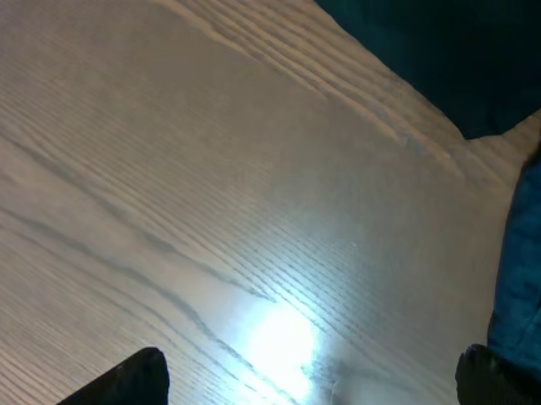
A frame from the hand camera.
Operator: Looking at the image, how far left or right of the fingertips is the dark garment @ (489, 55), in centimeters?
Robot: right 13.4 cm
Operator: Approach-axis distance from fingertips to the dark garment @ (489, 55), please. (in centimeters)
Robot: 26.0 cm
Operator: in gripper frame, up/down to the dark garment @ (489, 55), in centimeters?
Robot: up 5.3 cm
